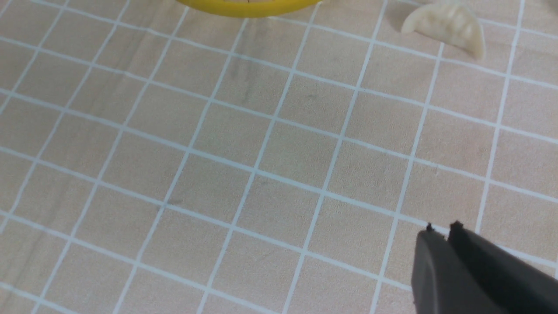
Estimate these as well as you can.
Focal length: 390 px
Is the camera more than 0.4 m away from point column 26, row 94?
Nope.

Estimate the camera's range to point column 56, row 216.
Approx. 0.268 m.

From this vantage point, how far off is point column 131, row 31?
Approx. 0.313 m.

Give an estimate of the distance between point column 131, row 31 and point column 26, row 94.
Approx. 0.093 m.

